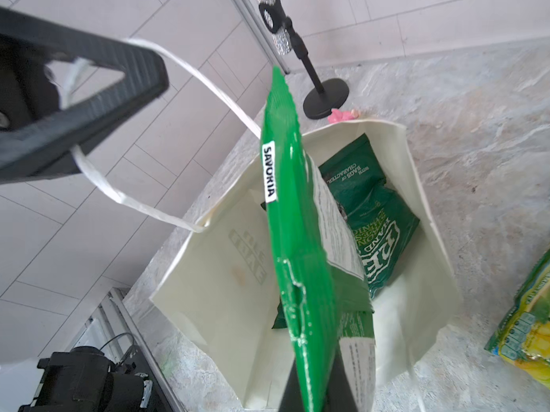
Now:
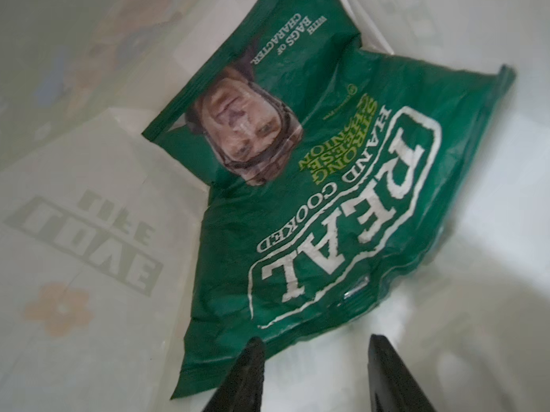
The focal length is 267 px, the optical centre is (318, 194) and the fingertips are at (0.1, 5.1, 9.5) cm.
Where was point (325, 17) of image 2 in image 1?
[368, 167]
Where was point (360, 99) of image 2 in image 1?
[380, 210]
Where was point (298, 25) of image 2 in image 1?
[354, 169]
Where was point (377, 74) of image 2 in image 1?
[389, 198]
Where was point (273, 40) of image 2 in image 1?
[340, 173]
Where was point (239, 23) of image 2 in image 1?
[325, 161]
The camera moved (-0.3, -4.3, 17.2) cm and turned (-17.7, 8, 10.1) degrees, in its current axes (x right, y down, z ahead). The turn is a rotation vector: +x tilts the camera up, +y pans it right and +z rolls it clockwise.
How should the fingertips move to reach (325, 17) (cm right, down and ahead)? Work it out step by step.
In image 1: (368, 167)
Lens distortion: small, but non-square pixels can throw off triangulation
Estimated depth ≈ 18.2 cm
Right of the camera ≈ 0.5 cm
Down from the camera ≈ -11.3 cm
Offset = (right, down, depth) − fingertips = (0.5, -11.3, 18.2) − (0.1, 5.1, 9.5) = (0.4, -16.4, 8.7) cm
Would closing now pinch that exact spot? no
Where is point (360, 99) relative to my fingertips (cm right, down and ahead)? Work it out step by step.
In image 1: (380, 210)
Lens distortion: small
Without the rotation = (380, 210) rotated by (17.7, -8, -10.1) degrees = (338, 119)
Disparity in x = 338 − 360 = -22 px
Pixels from centre = 338 − 318 = 20 px
Depth = (focal length × move right − pixels from centre × move ahead) / disparity = (267 × (-0.3) − 20 × 17.2) / (-22) = (-80.1 − 344) / (-22) = -424.1 / (-22) = 19.3 cm
Right of the camera ≈ 3.0 cm
Down from the camera ≈ -6.4 cm
Offset = (right, down, depth) − fingertips = (3.0, -6.4, 19.3) − (0.1, 5.1, 9.5) = (2.9, -11.5, 9.8) cm
Would closing now pinch that exact spot? no
